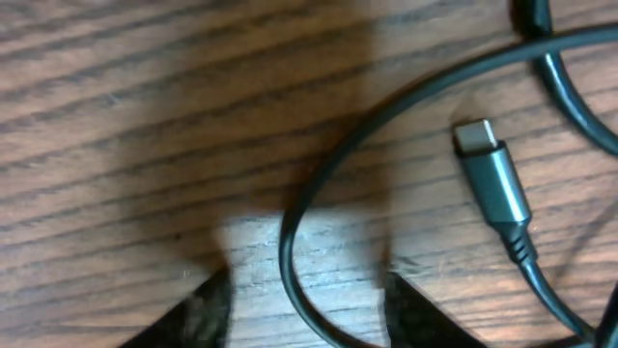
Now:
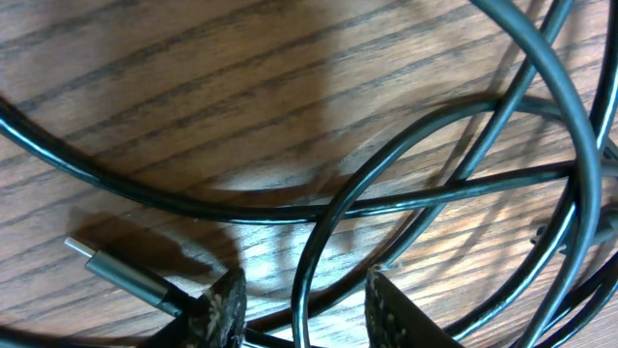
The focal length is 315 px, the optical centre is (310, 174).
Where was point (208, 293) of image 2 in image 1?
on the gripper
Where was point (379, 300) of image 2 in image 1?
on the gripper
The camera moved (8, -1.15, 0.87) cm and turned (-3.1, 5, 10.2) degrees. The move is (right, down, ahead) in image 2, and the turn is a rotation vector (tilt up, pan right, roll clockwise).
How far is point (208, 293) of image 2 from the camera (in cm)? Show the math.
Match in image 1: it moves with the camera, so can't triangulate
Depth ≈ 7.5 cm
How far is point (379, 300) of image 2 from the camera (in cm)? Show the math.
Match in image 1: it moves with the camera, so can't triangulate
Depth ≈ 7.7 cm
